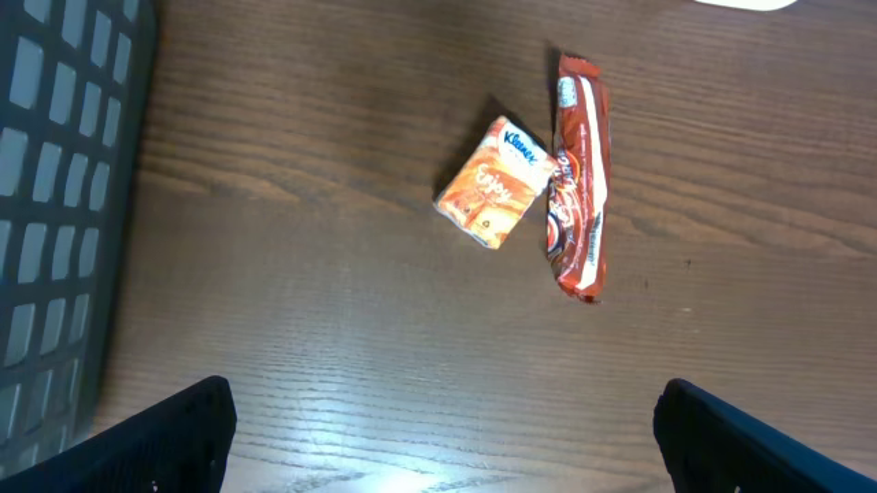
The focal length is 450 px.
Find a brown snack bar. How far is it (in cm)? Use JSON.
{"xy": [580, 180], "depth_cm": 30.4}
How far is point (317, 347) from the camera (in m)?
0.302
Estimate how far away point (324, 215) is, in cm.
30.4
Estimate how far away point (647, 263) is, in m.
0.331
